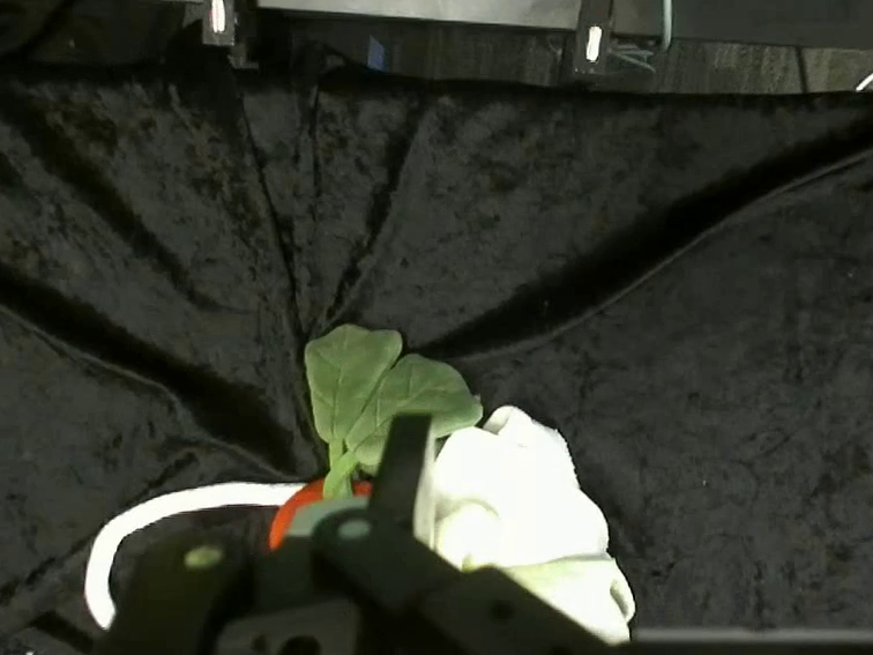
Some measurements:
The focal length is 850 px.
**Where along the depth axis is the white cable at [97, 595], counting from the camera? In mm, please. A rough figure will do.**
587 mm

